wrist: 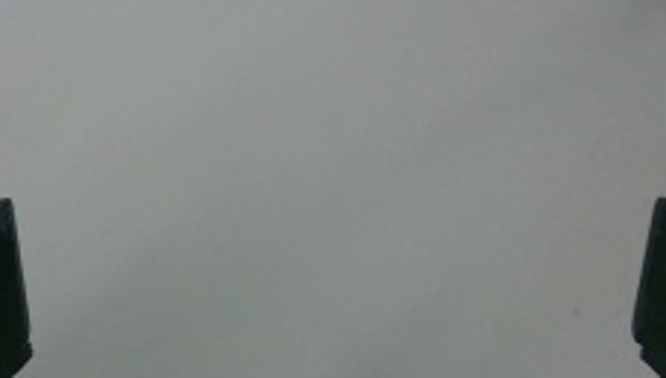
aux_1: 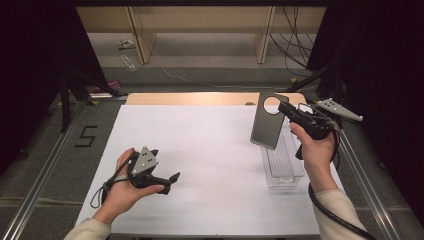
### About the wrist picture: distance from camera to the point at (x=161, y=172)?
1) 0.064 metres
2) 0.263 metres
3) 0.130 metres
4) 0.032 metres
2

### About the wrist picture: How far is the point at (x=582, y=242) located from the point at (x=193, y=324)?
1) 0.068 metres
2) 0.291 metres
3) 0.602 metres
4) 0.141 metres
4

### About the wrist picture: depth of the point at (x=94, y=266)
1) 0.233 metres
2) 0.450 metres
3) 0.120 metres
1

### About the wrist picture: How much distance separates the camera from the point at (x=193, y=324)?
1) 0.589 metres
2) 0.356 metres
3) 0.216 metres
3

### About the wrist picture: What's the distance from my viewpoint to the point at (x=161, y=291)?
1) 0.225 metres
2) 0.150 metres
1

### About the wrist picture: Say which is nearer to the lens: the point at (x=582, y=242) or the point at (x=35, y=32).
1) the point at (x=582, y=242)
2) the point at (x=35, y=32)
1

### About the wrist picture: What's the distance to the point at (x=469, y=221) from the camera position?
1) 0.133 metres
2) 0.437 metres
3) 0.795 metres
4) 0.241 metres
4

